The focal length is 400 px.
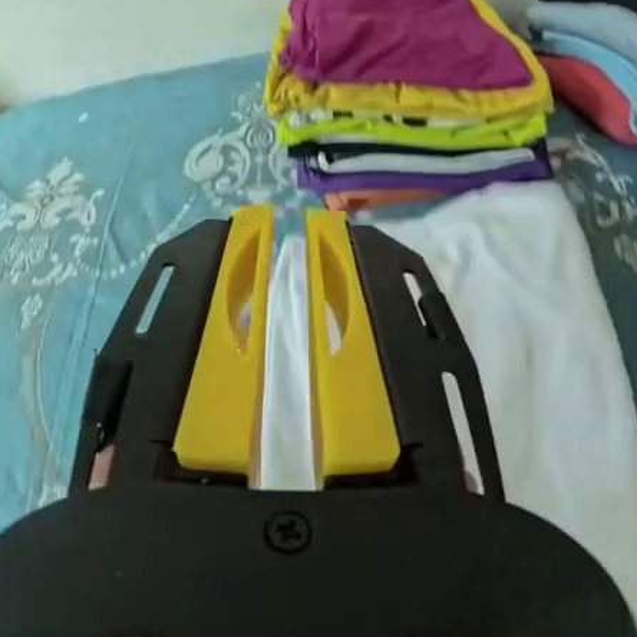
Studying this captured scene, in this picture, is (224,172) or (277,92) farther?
(224,172)

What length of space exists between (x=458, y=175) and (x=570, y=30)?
370 mm

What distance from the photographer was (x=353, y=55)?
36.5 cm

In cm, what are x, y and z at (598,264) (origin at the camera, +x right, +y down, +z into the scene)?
(34.2, -4.8, 42.2)

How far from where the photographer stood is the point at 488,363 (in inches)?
12.85

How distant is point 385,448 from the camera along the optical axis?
0.069m

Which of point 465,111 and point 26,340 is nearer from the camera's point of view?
point 465,111

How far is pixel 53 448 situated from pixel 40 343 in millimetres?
152

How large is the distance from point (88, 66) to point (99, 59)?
0.041 metres

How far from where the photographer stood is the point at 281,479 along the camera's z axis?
31.1 centimetres

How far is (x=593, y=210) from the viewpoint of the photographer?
1.489 feet

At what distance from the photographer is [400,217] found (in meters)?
0.473

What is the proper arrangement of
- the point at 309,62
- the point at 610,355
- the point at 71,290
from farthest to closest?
the point at 71,290
the point at 309,62
the point at 610,355

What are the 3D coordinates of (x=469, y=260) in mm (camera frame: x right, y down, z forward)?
(144, -50, 363)

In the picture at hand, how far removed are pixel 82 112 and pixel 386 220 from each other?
74.2cm

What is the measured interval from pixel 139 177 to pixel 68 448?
17.12 inches

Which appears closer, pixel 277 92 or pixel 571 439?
pixel 571 439

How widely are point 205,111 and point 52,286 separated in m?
0.419

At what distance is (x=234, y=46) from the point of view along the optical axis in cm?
73.3

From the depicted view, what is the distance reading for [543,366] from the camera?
316mm

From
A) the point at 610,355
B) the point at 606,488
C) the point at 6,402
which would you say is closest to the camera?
the point at 606,488

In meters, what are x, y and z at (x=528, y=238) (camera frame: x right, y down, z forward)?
(0.204, -0.068, 0.353)

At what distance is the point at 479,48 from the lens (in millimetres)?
369
